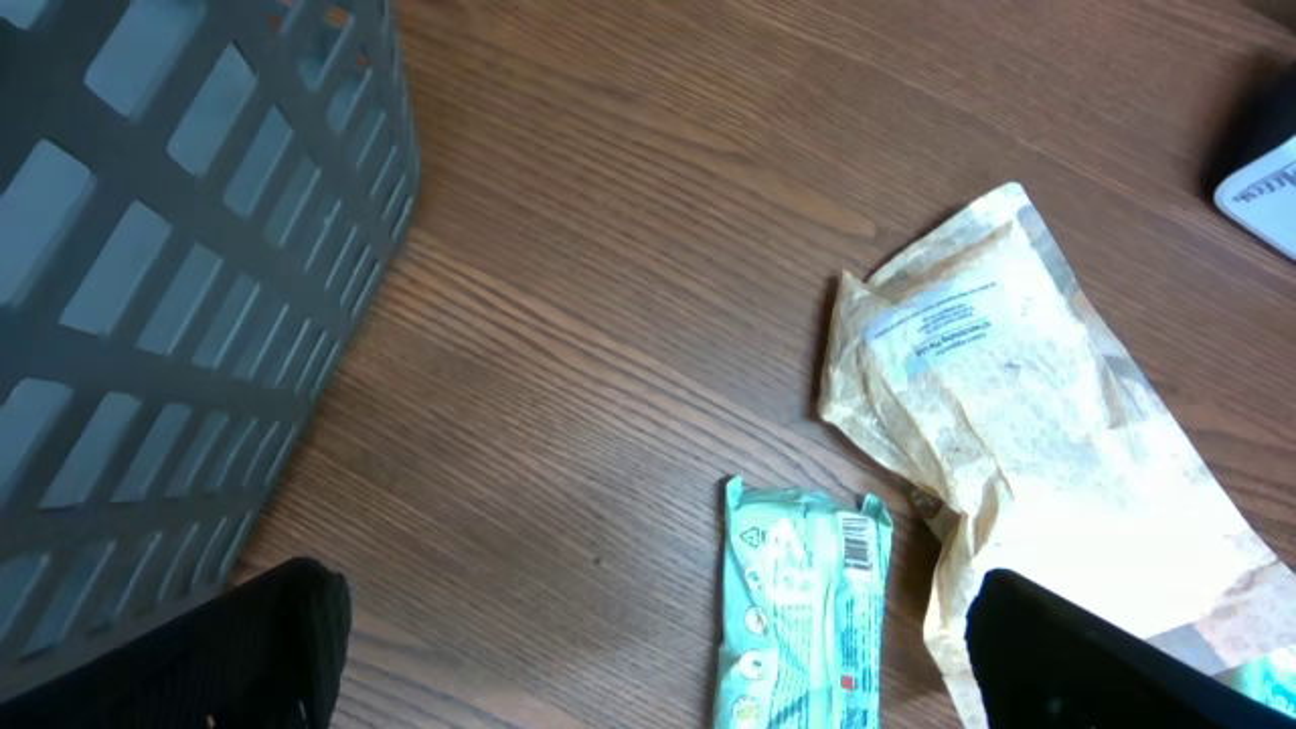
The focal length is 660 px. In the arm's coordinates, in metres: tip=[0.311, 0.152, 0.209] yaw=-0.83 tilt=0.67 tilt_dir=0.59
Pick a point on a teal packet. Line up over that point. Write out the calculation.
Teal packet: pixel (806, 547)
Spot straight below the gripper: (592, 531)
Gap right in the image: about 0.094 m
Gap up in the image: about -0.006 m
Image right, in the arm's axes = (cos(yaw), sin(yaw)) = (cos(-0.83), sin(-0.83)) = (0.675, -0.738)
Image up, in the arm's axes = (-sin(yaw), cos(yaw)) = (0.738, 0.675)
Move = gap right * image right + gap up * image up = 0.094 * (0.675, -0.738) + (-0.006) * (0.738, 0.675) = (0.059, -0.073) m
Target = tip + move = (0.311, 0.152) + (0.059, -0.073) = (0.370, 0.079) m
Distance to move = sqrt(0.059^2 + (-0.073)^2) = 0.094 m
Lined up before the move (within 0.02 m)? 0.094 >= 0.02, so no
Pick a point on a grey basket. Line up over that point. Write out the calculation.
Grey basket: pixel (209, 150)
Spot straight below the gripper: (592, 531)
Gap right in the image: about -0.090 m
Gap up in the image: about 0.087 m
Image right, in the arm's axes = (cos(yaw), sin(yaw)) = (cos(-0.83), sin(-0.83)) = (0.675, -0.738)
Image up, in the arm's axes = (-sin(yaw), cos(yaw)) = (0.738, 0.675)
Move = gap right * image right + gap up * image up = -0.090 * (0.675, -0.738) + 0.087 * (0.738, 0.675) = (0.003, 0.125) m
Target = tip + move = (0.311, 0.152) + (0.003, 0.125) = (0.314, 0.277) m
Distance to move = sqrt(0.003^2 + 0.125^2) = 0.125 m
Lined up before the move (within 0.02 m)? 0.125 >= 0.02, so no
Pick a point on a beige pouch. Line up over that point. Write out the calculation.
Beige pouch: pixel (987, 391)
Spot straight below the gripper: (592, 531)
Gap right in the image: about 0.171 m
Gap up in the image: about 0.062 m
Image right, in the arm's axes = (cos(yaw), sin(yaw)) = (cos(-0.83), sin(-0.83)) = (0.675, -0.738)
Image up, in the arm's axes = (-sin(yaw), cos(yaw)) = (0.738, 0.675)
Move = gap right * image right + gap up * image up = 0.171 * (0.675, -0.738) + 0.062 * (0.738, 0.675) = (0.161, -0.084) m
Target = tip + move = (0.311, 0.152) + (0.161, -0.084) = (0.472, 0.068) m
Distance to move = sqrt(0.161^2 + (-0.084)^2) = 0.182 m
Lined up before the move (within 0.02 m)? 0.182 >= 0.02, so no
